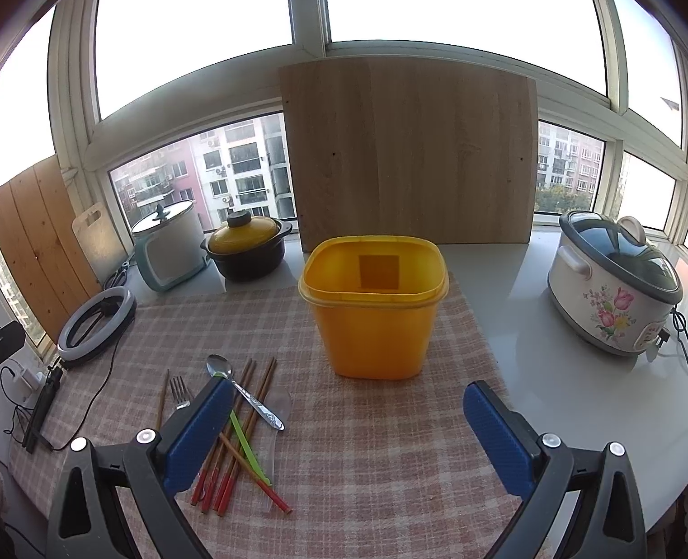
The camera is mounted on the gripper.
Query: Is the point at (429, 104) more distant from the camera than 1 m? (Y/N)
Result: N.
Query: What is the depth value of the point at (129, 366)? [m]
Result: 0.359
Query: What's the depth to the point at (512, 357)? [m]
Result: 0.323
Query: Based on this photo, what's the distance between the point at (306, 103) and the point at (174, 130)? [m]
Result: 0.331
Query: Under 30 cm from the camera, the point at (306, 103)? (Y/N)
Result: N.
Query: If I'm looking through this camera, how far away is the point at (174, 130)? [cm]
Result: 50.1
